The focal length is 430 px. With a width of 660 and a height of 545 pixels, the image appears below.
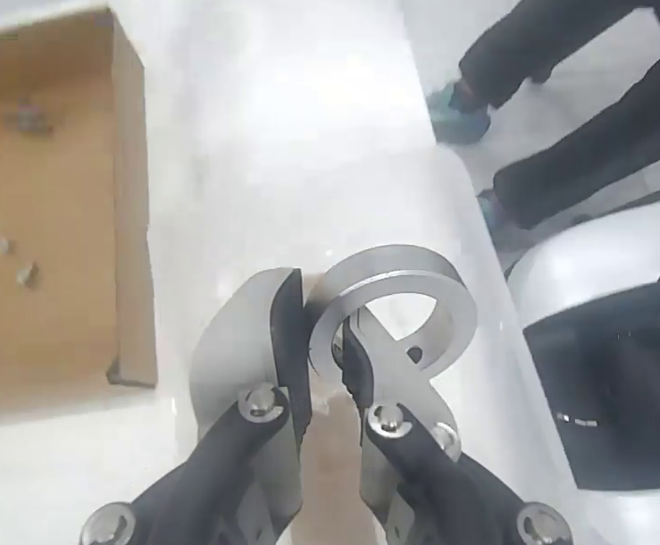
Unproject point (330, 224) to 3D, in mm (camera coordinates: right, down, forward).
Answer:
(1, -40, 371)

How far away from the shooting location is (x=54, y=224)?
1.237ft

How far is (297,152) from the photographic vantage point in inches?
15.68

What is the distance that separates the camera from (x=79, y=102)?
42.2 cm

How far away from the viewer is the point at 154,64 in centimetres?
44.4

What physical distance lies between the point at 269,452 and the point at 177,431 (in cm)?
27.0

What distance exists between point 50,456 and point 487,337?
0.352m

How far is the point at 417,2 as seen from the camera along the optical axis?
1372 millimetres

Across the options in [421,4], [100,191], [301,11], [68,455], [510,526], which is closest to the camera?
[510,526]

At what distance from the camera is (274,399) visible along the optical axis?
0.090m

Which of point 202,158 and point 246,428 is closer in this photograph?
point 246,428

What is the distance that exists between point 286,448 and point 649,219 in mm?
867

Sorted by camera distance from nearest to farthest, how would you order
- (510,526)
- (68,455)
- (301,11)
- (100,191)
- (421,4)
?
(510,526), (68,455), (100,191), (301,11), (421,4)

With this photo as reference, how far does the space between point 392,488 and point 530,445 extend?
10.19 inches

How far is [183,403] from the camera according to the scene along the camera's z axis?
323 mm

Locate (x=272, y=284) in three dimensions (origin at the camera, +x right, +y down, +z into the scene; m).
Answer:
(-0.016, 0.004, 0.123)

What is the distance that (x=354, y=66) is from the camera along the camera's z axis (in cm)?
42.6

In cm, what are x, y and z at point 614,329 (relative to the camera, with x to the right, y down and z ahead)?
(45.7, 9.0, 67.0)

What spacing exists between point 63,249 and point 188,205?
0.375 feet

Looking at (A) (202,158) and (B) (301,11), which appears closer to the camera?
(A) (202,158)

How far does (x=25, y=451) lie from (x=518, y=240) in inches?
42.17

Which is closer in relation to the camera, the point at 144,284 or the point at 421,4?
the point at 144,284

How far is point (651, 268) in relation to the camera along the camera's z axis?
0.699m
